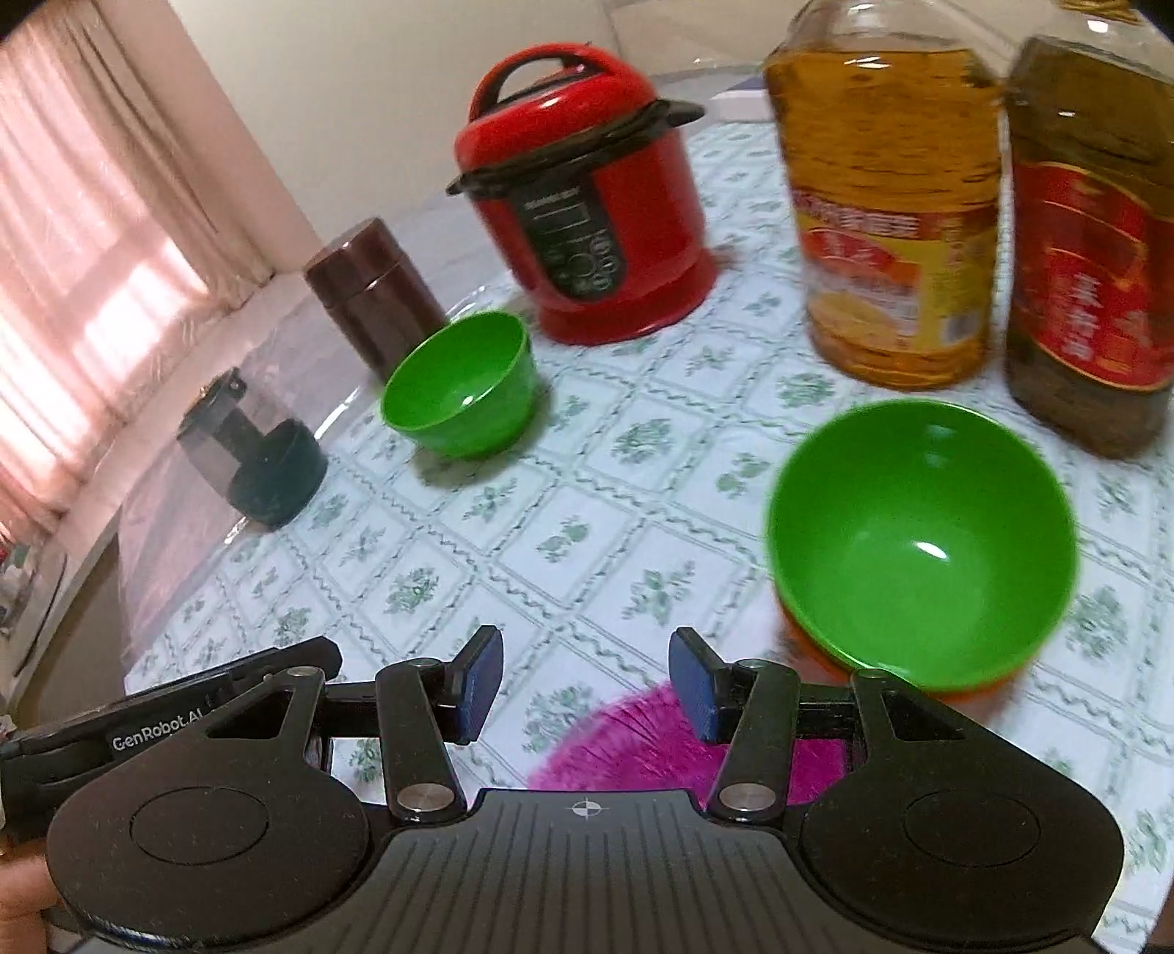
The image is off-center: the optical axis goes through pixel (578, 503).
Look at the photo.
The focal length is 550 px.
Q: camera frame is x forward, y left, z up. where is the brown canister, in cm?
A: (53.7, 23.5, 23.5)
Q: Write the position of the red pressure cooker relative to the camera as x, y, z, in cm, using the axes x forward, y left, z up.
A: (40.0, -0.2, 25.4)
